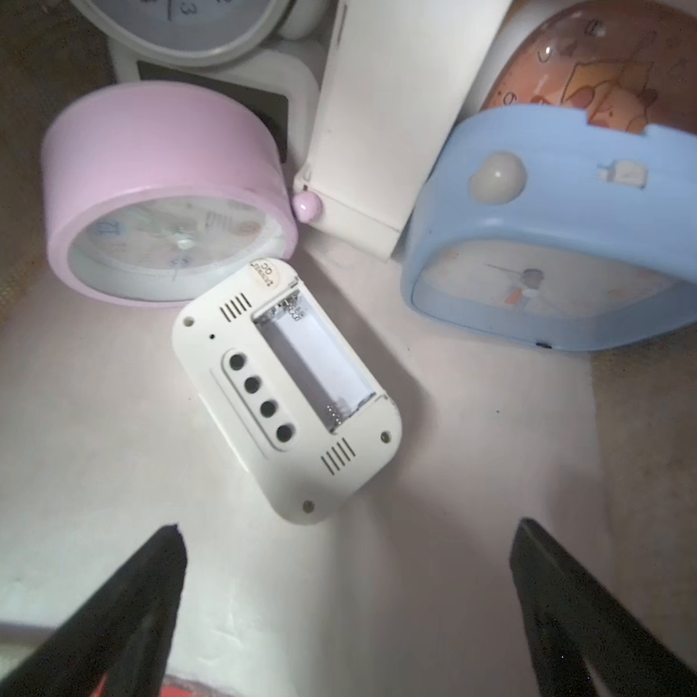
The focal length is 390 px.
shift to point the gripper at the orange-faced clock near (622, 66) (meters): right 0.081 and up 0.104
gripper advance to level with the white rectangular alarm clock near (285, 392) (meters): 0.057
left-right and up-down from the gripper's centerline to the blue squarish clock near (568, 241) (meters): right 0.055 and up 0.064
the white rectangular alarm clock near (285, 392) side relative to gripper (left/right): left
